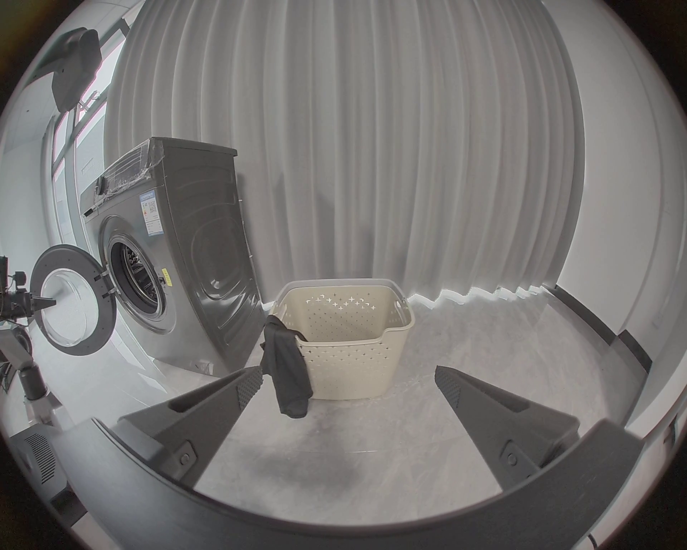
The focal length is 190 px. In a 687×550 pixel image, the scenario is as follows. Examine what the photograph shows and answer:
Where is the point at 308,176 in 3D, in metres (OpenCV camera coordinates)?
(-0.167, -0.469, 0.819)

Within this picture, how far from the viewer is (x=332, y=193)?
0.803m

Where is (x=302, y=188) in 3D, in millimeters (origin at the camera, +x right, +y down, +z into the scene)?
(-193, -410, 825)

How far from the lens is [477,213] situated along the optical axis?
0.852 meters

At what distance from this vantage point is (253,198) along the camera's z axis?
810mm

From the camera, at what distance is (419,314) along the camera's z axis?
990 millimetres

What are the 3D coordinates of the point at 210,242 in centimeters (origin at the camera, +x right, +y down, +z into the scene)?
(-42.3, -10.0, 50.9)

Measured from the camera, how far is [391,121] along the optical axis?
646 mm

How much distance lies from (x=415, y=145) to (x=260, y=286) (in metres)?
1.065

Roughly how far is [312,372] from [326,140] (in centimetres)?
89.0

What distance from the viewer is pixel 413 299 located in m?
1.088

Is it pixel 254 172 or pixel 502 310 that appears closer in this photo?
pixel 254 172

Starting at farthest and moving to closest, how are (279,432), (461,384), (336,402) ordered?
(336,402) → (279,432) → (461,384)

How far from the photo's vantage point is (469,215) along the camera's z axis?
875 mm

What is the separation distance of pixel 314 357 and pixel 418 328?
2.101 ft

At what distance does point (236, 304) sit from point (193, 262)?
0.272 m

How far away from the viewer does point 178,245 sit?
377 millimetres

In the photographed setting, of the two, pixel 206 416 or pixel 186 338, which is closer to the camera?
pixel 206 416

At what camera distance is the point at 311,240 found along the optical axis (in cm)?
97.7

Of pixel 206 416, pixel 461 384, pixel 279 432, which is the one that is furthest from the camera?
pixel 279 432

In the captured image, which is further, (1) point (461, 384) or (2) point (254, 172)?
(2) point (254, 172)

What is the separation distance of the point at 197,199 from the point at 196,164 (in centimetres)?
10.4

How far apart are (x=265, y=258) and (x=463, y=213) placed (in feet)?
3.564
